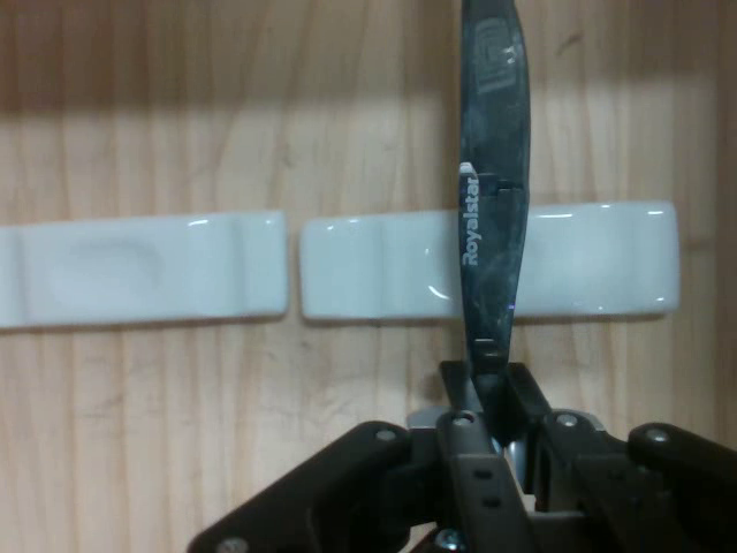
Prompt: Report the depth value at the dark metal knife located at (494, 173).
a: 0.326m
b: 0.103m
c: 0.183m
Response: c: 0.183m

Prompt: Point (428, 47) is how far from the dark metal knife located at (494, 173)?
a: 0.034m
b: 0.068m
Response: b: 0.068m

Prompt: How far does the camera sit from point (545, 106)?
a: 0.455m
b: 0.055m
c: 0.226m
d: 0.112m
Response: c: 0.226m

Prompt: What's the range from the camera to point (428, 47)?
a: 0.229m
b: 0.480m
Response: a: 0.229m

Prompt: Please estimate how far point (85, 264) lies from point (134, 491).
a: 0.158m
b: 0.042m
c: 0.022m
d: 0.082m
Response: d: 0.082m

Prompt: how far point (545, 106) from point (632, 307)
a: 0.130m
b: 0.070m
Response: b: 0.070m

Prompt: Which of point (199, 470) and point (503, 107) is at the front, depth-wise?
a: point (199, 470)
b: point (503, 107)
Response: b: point (503, 107)

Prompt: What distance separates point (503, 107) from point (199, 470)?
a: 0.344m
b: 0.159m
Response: b: 0.159m

